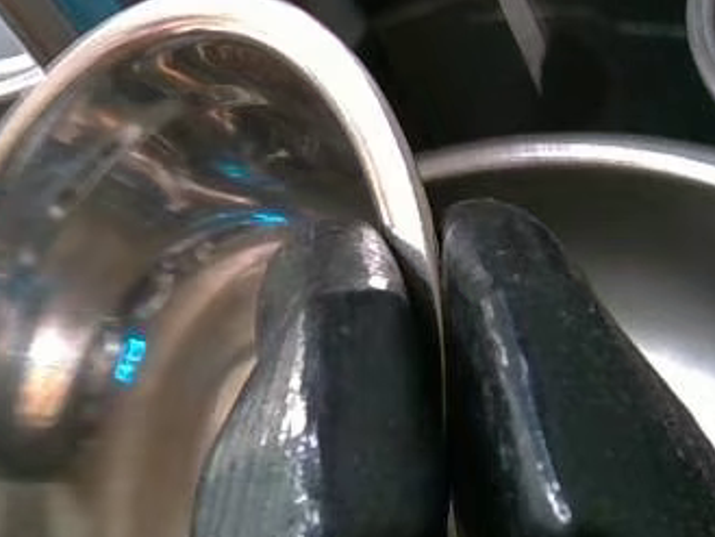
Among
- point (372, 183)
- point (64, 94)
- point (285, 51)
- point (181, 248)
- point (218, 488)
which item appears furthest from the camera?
point (181, 248)

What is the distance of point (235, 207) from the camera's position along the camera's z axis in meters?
0.168

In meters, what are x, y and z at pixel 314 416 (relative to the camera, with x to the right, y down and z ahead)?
(-0.003, 0.011, 0.063)

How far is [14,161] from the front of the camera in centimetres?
16.2

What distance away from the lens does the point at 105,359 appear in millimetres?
184

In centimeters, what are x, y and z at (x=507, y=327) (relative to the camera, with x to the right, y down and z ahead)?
(1.2, 0.4, 7.0)

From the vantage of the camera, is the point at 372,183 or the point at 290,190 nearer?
the point at 372,183

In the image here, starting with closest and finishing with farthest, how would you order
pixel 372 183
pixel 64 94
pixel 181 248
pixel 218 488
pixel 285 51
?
pixel 218 488
pixel 372 183
pixel 285 51
pixel 64 94
pixel 181 248

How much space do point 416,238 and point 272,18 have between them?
49mm

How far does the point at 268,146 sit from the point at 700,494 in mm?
106

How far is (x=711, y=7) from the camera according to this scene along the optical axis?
7.57 inches

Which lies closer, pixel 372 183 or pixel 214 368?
pixel 372 183

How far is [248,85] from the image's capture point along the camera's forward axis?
140 millimetres

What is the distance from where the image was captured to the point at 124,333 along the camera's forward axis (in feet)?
0.604

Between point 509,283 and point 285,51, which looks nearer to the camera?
point 509,283

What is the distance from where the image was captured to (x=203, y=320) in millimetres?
182

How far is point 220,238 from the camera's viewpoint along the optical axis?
17.3 centimetres

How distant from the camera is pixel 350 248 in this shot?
8.2 cm

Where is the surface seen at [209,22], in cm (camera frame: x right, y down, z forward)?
(-2.2, -3.7, 12.8)

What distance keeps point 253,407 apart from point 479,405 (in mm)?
17

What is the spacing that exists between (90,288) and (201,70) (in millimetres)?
61
